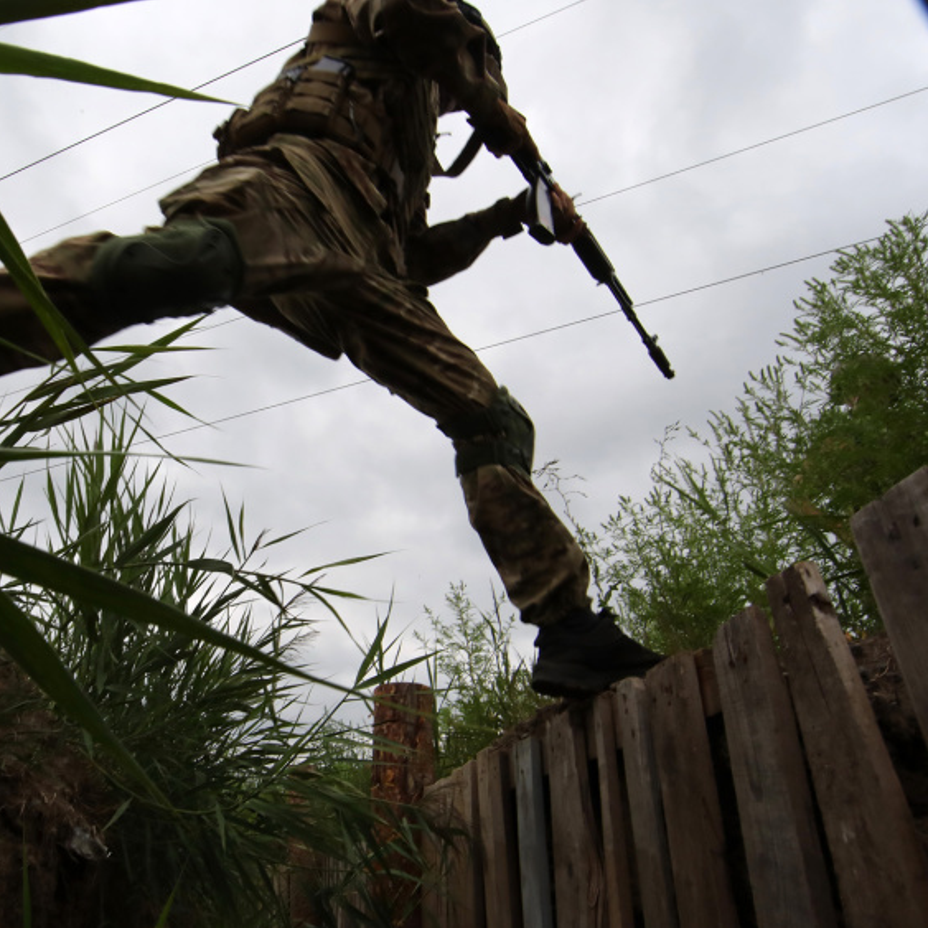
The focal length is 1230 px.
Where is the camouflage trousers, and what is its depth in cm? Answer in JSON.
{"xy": [290, 292], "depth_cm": 216.6}
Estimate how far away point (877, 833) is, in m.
1.356
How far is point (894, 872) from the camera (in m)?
1.332
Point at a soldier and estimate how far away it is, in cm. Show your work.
Pixel: (323, 276)
Edges: (167, 198), (658, 660)
Apparent size = sqrt((658 - 167)^2 + (660 - 198)^2) = 674 px
True size: about 126.6 cm
Distance from the camera = focal length * true size / apparent size = 1230 * 126.6 / 674 = 231.0 cm
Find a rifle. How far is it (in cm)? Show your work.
Pixel: (582, 249)
Edges: (515, 159), (674, 378)
Apparent size = sqrt((674 - 515)^2 + (378 - 159)^2) = 271 px
True size: about 63.3 cm
Distance from the camera = focal length * true size / apparent size = 1230 * 63.3 / 271 = 287.3 cm
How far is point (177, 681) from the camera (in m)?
1.925
